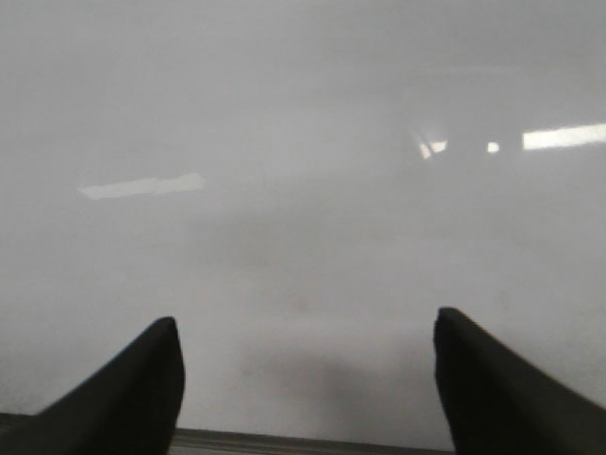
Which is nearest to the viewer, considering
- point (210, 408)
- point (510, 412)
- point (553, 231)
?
point (510, 412)

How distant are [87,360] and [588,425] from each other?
9.03 inches

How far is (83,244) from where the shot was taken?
0.24 metres

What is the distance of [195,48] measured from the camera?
0.724 ft

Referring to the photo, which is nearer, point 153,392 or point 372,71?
point 153,392

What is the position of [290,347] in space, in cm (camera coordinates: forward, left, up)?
(22.5, 0.5, -5.4)

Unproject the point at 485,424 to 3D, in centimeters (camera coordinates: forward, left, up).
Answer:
(9.1, -3.3, -3.6)

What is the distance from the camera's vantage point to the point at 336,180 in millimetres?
209

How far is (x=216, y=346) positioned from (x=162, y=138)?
0.10 meters

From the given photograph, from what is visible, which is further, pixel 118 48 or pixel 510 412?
pixel 118 48

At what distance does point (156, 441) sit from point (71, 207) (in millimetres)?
170

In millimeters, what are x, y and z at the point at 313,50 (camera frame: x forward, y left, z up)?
(210, -4, 75)

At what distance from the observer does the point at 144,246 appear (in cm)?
23.0

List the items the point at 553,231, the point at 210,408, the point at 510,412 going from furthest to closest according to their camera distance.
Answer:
the point at 210,408 → the point at 553,231 → the point at 510,412

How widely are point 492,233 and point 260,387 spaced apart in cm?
12.4

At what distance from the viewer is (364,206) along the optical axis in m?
0.21

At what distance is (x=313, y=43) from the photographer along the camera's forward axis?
211mm

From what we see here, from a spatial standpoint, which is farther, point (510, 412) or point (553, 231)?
point (553, 231)

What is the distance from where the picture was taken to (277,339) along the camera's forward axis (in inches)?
8.86

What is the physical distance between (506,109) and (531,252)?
0.06 meters

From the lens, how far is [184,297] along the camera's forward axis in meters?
0.23

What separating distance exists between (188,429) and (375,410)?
8.8cm

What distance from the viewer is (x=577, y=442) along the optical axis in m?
0.07
